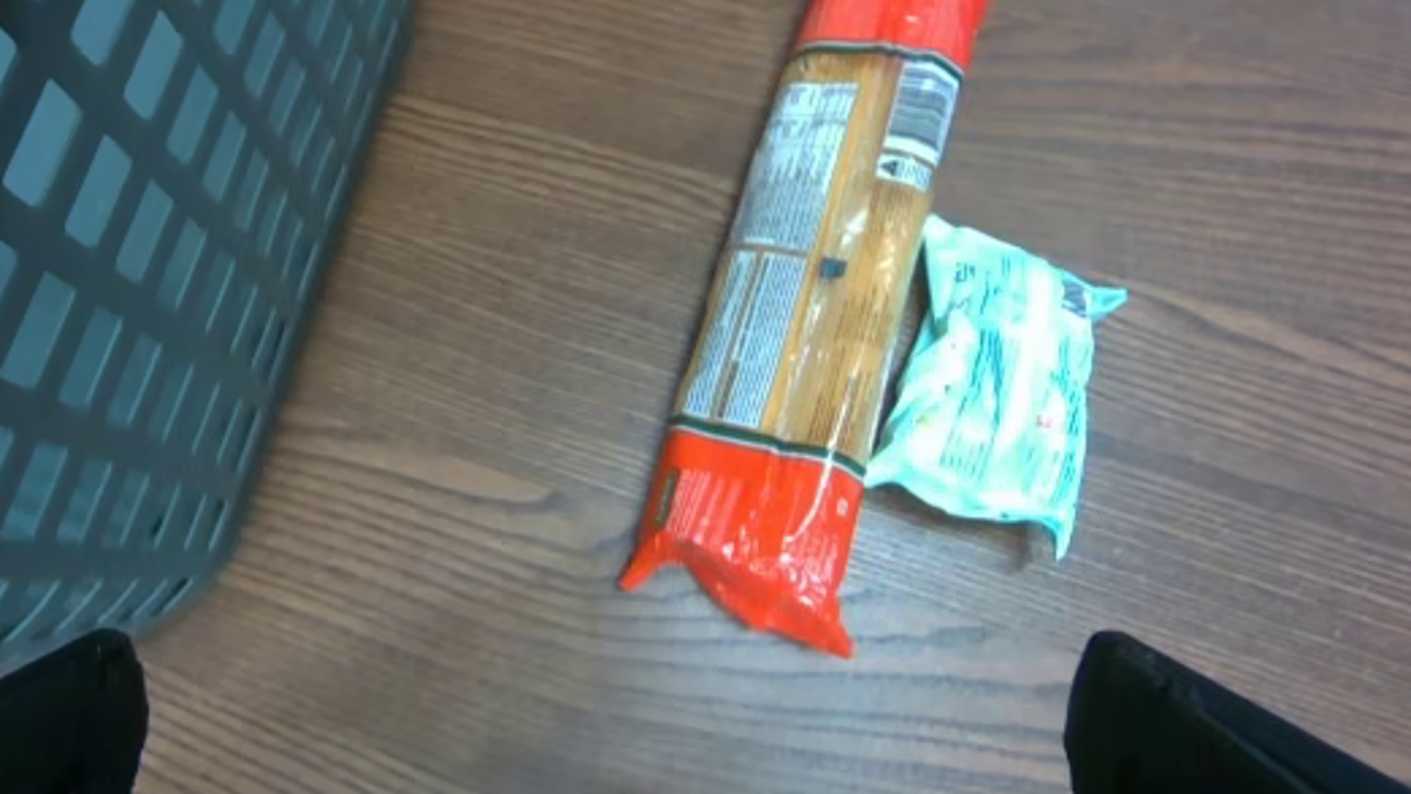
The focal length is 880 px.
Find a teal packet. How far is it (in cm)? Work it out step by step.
Location: (981, 448)
Opposite edges: (906, 366), (1085, 408)
Span in the image = sqrt((1085 - 906)**2 + (408 - 366)**2) = 184 px
Physical span ~ 6.7 cm
Distance from the camera = focal length * physical span / span in the image = 880 * 6.7 / 184 = 32.0 cm
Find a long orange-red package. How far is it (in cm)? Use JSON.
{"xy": [759, 475], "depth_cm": 32.9}
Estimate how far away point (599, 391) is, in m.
0.380
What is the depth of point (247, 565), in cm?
37.0
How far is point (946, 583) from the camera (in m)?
0.349
